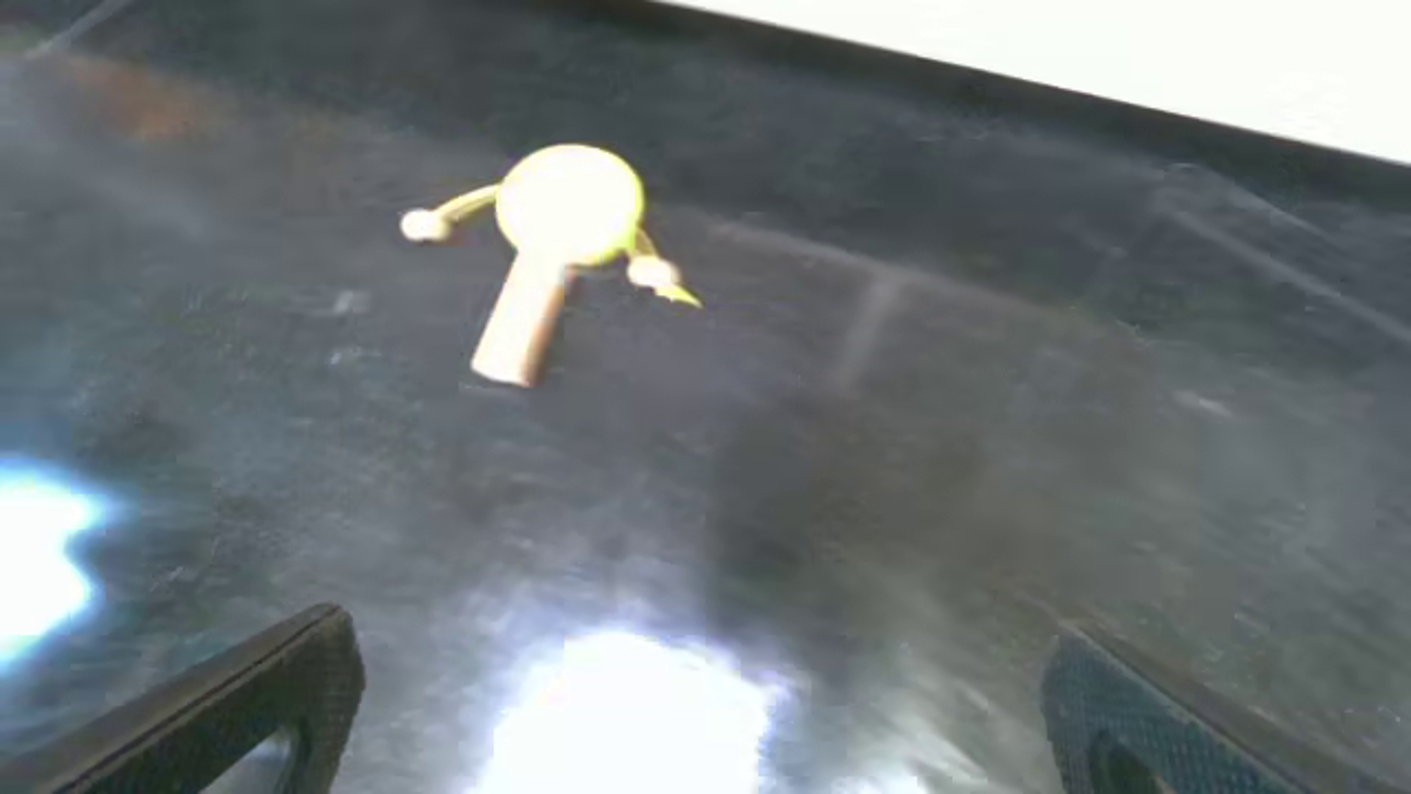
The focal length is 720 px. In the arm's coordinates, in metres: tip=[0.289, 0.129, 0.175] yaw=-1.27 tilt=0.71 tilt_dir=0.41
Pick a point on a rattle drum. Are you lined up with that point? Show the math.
Rattle drum: pixel (561, 232)
Spot straight below the gripper: (745, 586)
Offset right in the picture ≈ -0.071 m
Offset up in the picture ≈ 0.128 m
Picture right, in the arm's axes = (cos(yaw), sin(yaw)) = (cos(-1.27), sin(-1.27)) = (0.296, -0.955)
Picture up, in the arm's axes = (-sin(yaw), cos(yaw)) = (0.955, 0.296)
Move = offset right · picture right + offset up · picture up = -0.071 · (0.296, -0.955) + 0.128 · (0.955, 0.296) = (0.101, 0.106) m
New position = tip + move = (0.289, 0.129) + (0.101, 0.106) = (0.390, 0.235) m
Length of the move = √(0.101² + 0.106²) = 0.146 m
Lined up (within 0.02 m)? 0.146 ≥ 0.02, so no
